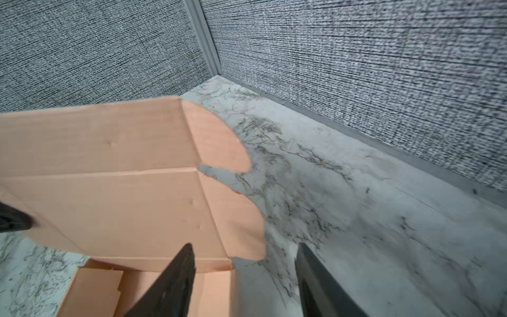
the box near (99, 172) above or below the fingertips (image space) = above
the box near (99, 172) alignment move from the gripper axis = left by 85mm; up by 30mm
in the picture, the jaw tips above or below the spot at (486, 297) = above
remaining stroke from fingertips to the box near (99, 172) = 28mm
